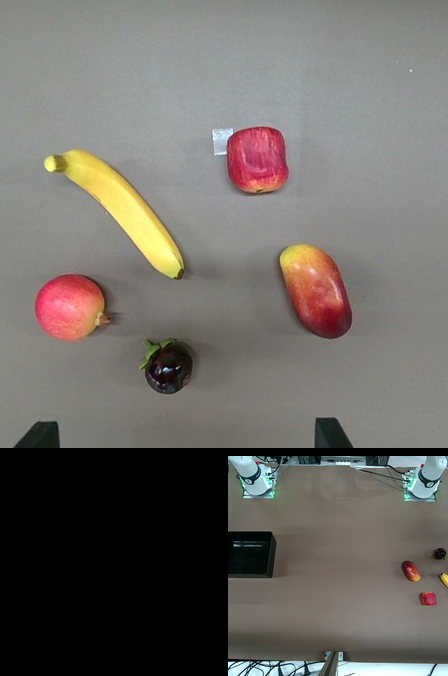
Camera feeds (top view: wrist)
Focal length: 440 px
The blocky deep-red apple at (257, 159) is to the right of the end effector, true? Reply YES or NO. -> YES
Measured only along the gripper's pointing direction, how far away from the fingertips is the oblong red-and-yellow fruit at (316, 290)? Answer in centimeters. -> About 32.5 cm
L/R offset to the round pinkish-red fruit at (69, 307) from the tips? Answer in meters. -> Left: 0.157 m
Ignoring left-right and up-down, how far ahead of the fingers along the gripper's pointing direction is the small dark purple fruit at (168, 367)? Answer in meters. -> About 0.348 m
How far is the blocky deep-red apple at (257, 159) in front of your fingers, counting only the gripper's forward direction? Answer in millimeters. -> About 311 mm
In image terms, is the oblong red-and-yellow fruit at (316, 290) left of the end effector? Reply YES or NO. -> NO
